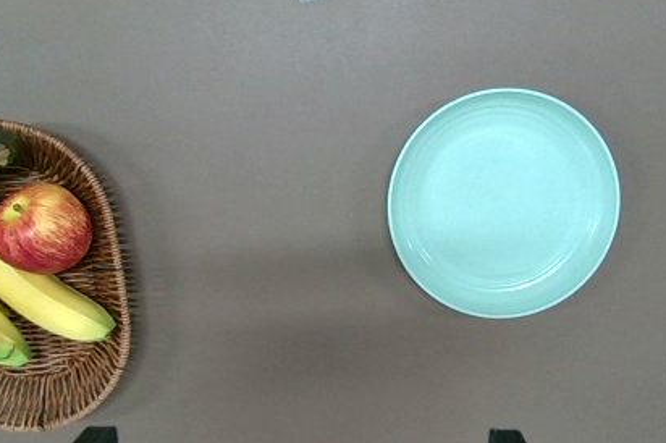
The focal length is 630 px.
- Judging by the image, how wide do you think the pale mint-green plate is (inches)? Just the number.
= 7.7
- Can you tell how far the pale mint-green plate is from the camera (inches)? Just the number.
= 21.6
